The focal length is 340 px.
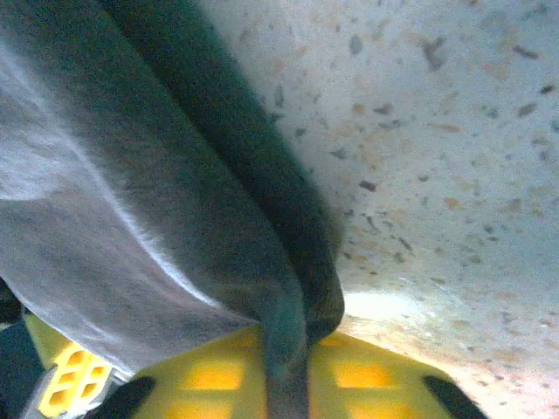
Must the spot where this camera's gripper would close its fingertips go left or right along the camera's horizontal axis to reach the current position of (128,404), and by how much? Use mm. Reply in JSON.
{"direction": "left", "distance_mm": 26}

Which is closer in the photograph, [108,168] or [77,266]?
[108,168]

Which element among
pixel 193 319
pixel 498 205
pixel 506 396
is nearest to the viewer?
pixel 498 205

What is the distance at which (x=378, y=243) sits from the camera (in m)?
0.065

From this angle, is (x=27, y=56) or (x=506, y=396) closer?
(x=27, y=56)

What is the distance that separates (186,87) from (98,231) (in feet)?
0.177

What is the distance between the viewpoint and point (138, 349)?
138 mm

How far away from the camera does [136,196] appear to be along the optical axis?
0.214 ft

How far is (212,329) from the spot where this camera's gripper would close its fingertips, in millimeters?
27

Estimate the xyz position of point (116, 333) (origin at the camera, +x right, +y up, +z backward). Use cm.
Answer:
(-6.5, -4.8, -13.4)

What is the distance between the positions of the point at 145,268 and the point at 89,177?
0.105 ft

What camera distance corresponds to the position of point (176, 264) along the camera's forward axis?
2.86 inches

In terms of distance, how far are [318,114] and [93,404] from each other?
0.240 meters

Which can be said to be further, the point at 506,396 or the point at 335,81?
the point at 506,396

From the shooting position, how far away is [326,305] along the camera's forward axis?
0.079 m

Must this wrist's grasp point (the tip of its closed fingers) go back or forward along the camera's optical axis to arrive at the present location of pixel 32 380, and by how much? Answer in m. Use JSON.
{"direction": "forward", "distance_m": 0.082}

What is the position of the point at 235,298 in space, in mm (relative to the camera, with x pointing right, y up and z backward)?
(-11, -20, -79)

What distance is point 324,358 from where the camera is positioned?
0.228ft

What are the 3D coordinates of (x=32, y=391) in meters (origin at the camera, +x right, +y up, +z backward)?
(-0.127, -0.091, -0.173)

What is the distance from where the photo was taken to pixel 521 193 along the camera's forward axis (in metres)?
0.046

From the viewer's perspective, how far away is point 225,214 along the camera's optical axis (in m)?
0.069

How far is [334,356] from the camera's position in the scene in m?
0.071

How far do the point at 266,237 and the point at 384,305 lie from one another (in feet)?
0.102

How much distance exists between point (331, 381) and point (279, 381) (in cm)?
1.4

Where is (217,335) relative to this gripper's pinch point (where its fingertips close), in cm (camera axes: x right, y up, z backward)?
(-2.1, -0.4, -1.4)

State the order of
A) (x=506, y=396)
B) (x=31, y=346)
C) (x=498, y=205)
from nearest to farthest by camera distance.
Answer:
(x=498, y=205), (x=506, y=396), (x=31, y=346)

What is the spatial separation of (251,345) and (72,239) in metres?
0.069
